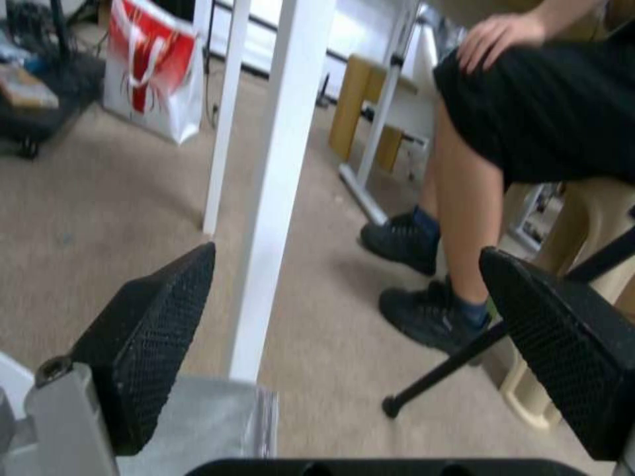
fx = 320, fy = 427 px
From the camera, how far is the point at (23,127) (centimeters)? Digits only. -> 77.4
Depth reading at the point at (311,288) (centimeters)? Digits only. -> 83.1
The point at (340,55) — depth (centimeters)? Digits only. -> 294.0
Which would the camera see as farther away: the point at (9,315) or the point at (120,371)? -> point at (9,315)
Give me the depth of the point at (233,366). Give it in centimeters. Digits only. -> 30.9
how far away is the point at (31,175) from the camera in this shot
Give it in centimeters. Digits only. -> 76.9
